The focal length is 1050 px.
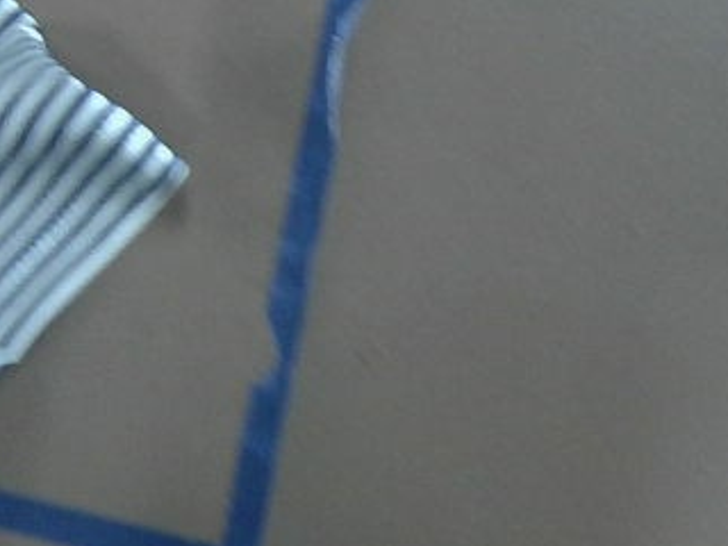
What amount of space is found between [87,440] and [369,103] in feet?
0.369

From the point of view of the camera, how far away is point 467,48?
0.259 m

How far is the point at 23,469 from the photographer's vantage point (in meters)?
0.282

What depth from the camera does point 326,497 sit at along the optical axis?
10.56 inches

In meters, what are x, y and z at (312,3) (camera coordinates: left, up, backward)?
(0.013, 0.069, -0.266)

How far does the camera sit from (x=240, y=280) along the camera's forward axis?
27.1 centimetres

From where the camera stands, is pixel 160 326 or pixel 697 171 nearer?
pixel 697 171

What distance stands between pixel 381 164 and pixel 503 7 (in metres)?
0.050

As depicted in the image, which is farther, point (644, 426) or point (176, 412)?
point (176, 412)

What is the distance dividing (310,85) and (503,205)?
5.8 centimetres

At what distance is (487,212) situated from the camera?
0.851 ft

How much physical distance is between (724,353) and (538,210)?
0.057 meters

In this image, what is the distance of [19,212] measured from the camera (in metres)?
0.277

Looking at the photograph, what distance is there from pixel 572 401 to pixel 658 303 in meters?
0.032

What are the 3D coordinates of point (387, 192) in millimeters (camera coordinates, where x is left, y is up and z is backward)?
(-6, 20, -263)

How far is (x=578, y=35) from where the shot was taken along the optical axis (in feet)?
0.834

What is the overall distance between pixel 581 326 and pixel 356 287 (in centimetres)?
5.7

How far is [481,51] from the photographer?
25.8 centimetres

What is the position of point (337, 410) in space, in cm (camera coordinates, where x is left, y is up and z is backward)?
(0.6, -3.4, -26.7)

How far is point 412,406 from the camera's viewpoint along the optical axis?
26.4cm
